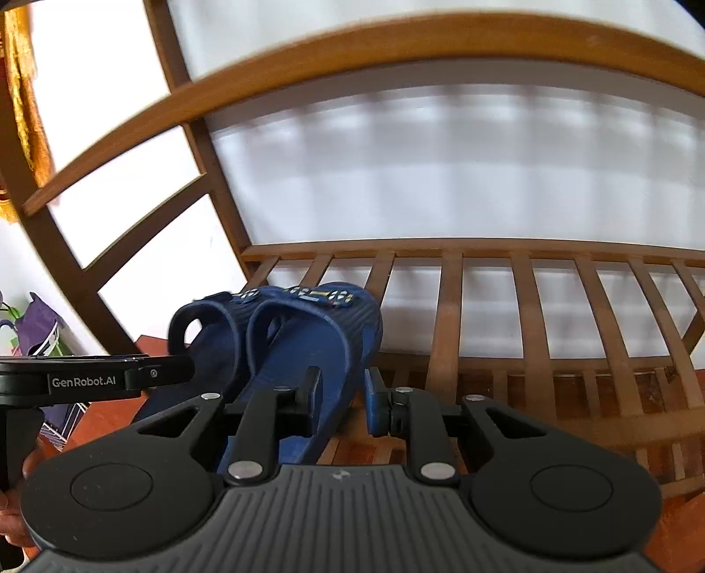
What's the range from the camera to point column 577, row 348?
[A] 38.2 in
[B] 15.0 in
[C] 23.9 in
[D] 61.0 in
[B]
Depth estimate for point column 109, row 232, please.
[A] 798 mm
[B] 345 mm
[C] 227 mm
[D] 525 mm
[D]
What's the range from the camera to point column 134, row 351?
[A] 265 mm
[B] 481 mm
[A]
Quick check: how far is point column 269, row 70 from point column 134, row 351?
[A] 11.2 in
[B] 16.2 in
[A]
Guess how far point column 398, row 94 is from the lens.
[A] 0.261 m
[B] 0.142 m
[A]
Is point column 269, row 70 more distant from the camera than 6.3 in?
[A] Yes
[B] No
[B]
